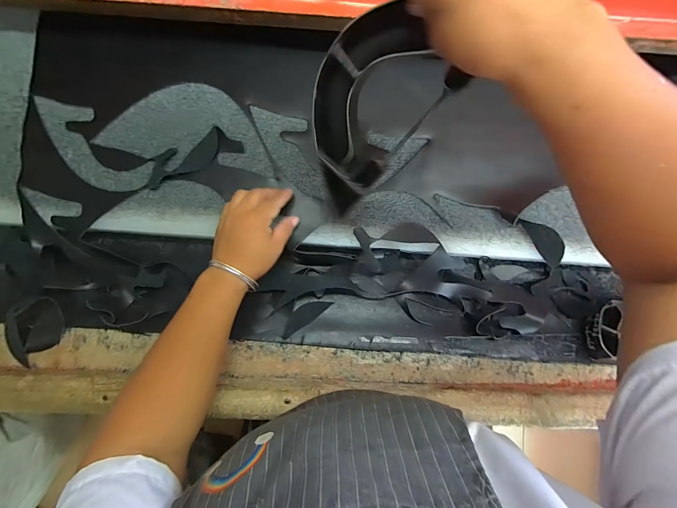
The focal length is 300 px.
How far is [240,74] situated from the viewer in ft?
1.46

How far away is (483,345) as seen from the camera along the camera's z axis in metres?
0.44

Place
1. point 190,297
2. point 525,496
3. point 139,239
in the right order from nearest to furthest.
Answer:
point 525,496 → point 190,297 → point 139,239

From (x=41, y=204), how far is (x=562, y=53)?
0.59 metres

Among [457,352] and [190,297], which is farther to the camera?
[457,352]

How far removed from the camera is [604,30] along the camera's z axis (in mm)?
178

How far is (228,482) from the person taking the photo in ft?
0.74

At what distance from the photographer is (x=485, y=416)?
0.40m

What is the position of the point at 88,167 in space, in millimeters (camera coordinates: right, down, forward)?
(-353, -122, 426)

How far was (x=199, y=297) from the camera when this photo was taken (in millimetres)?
335

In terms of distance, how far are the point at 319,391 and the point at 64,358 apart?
346 millimetres

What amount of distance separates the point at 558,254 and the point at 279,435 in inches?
17.10

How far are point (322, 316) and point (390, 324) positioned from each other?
10.0 centimetres

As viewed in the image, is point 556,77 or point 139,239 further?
point 139,239

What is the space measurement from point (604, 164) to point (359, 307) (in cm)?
32.2

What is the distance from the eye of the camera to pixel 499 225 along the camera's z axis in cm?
44.1

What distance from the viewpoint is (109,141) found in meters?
0.43

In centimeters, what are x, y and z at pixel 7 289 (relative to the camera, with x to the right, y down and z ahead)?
(-43.6, 4.7, 39.8)

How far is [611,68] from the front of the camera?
0.593 ft

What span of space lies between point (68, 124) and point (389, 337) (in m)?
0.55

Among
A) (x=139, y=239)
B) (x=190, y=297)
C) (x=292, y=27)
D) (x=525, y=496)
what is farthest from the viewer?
(x=139, y=239)

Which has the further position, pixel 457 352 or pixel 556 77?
pixel 457 352

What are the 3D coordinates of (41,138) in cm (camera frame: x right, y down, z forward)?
(-42.1, -16.4, 42.9)
